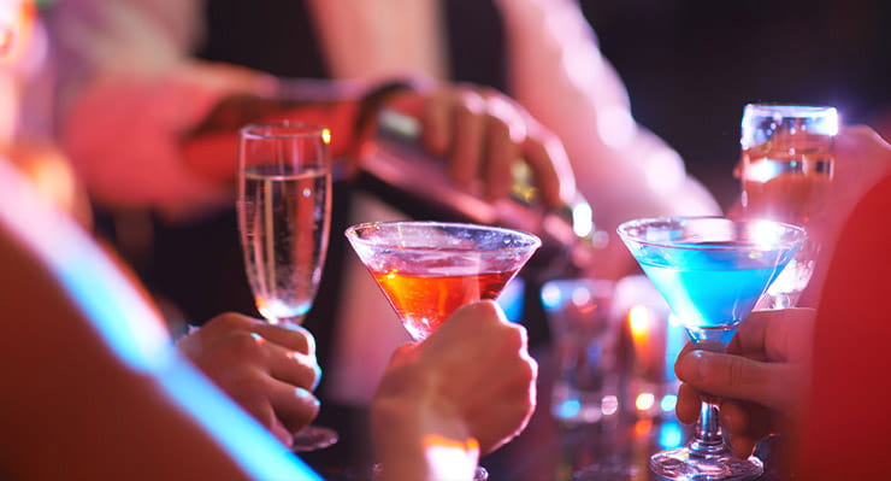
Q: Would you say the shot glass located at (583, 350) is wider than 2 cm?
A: Yes.
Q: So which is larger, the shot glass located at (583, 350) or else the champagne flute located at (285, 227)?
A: The champagne flute.
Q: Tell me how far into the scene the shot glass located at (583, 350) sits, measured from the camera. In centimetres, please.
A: 94.7 cm.
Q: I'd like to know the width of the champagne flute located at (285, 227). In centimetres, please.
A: 5.2 cm.
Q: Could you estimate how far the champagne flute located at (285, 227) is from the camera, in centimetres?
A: 85.3 cm.
